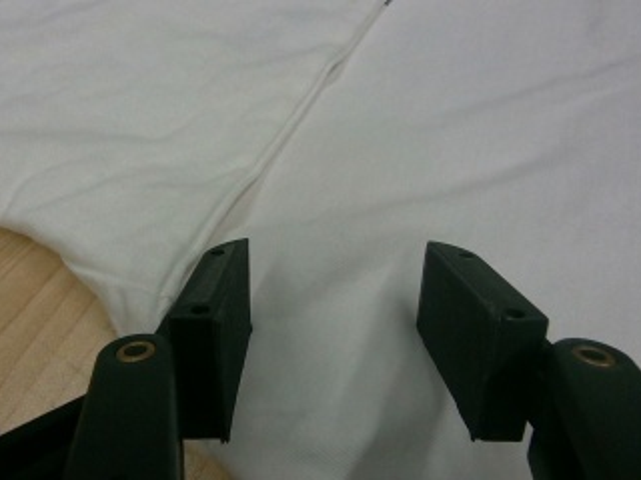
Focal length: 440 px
What's the distance to the shirt @ x=487, y=129 from the camera position (cm)?
Somewhere near 15.3cm.

Report the depth value at pixel x=595, y=109. (Unit: cm)
Pixel x=595, y=109 sits about 16.1cm away.

I want to know how far pixel x=473, y=311 is from the camera. (Unit: cm)
Somewhere near 7.5cm.

Depth to pixel x=245, y=113, please. (Unit: cm)
It's 14.8cm away.

